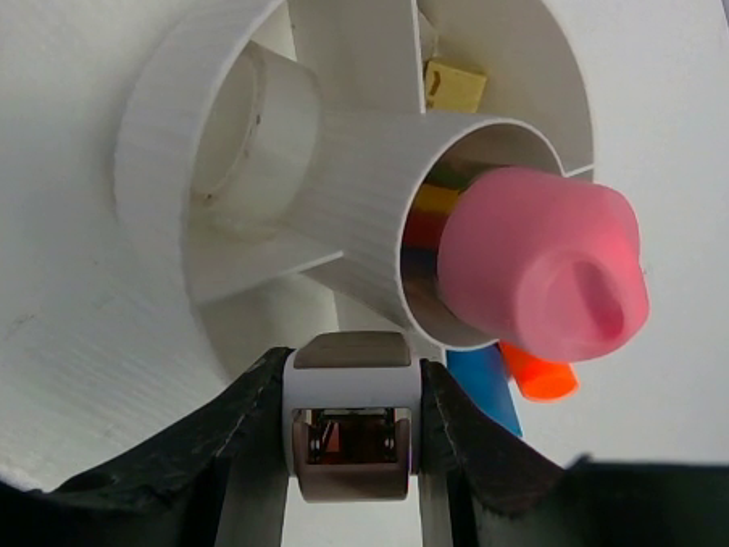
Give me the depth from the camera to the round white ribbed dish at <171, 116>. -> 15.7 cm
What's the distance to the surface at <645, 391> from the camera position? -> 47.3 cm
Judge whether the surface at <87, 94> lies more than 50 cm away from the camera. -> no
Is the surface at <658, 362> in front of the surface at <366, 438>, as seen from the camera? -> no
